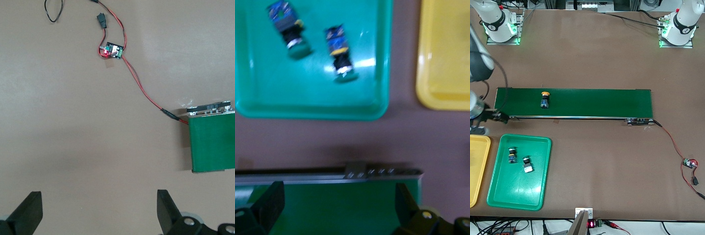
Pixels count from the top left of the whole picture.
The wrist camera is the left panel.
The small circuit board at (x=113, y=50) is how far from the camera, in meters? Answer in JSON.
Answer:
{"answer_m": 0.546}
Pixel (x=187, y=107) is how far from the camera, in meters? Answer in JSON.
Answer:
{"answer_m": 0.569}
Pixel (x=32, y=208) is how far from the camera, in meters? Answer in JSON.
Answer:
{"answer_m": 0.129}
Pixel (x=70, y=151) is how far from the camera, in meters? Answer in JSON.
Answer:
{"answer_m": 0.604}
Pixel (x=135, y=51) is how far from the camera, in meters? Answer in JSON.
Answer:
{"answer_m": 0.555}
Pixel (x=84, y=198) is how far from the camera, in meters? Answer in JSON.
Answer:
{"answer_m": 0.624}
